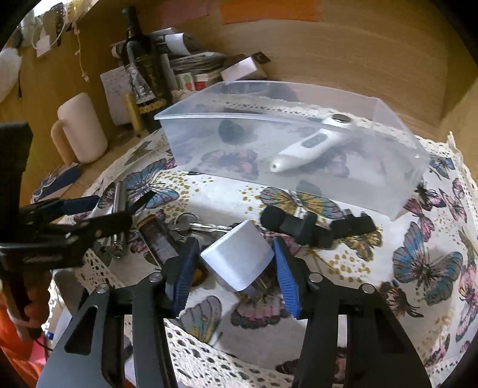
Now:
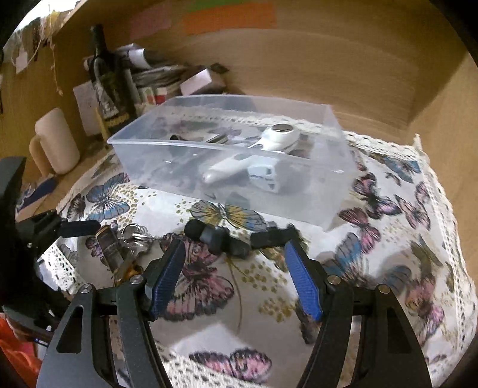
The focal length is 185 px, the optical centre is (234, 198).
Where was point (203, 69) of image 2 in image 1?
[246, 58]
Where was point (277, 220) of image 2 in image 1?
[351, 208]
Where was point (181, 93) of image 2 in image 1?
[223, 80]
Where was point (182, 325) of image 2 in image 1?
[265, 332]
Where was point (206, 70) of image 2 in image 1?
[250, 58]
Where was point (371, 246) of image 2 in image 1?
[429, 235]
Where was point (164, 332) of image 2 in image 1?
[243, 343]
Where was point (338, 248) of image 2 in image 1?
[405, 236]
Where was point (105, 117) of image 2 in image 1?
[139, 102]
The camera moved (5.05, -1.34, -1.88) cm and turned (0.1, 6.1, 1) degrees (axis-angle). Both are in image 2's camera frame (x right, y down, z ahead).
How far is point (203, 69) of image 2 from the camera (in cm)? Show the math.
In image 1: (246, 58)
Lens distortion: too large to triangulate
Depth by eye ≈ 30.0 cm
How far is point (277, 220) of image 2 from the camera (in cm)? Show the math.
In image 1: (351, 208)
Lens distortion: too large to triangulate
Depth by eye ≈ 17.5 cm
